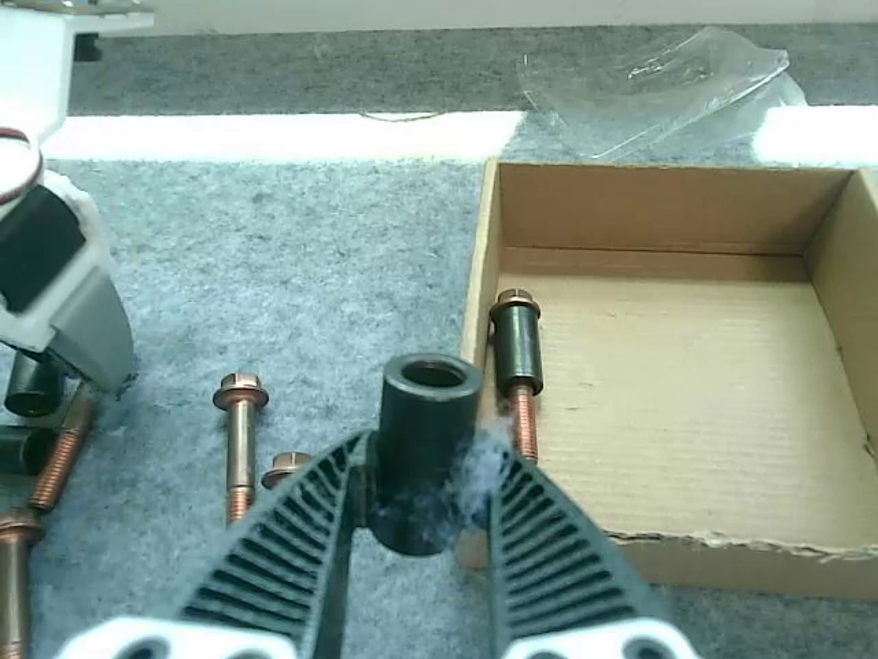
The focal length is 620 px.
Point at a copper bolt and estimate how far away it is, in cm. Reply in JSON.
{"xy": [80, 412], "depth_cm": 23.8}
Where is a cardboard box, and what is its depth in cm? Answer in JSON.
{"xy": [705, 295], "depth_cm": 27.0}
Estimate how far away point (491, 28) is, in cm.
42.8
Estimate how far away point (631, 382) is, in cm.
24.6
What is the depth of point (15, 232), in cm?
16.8
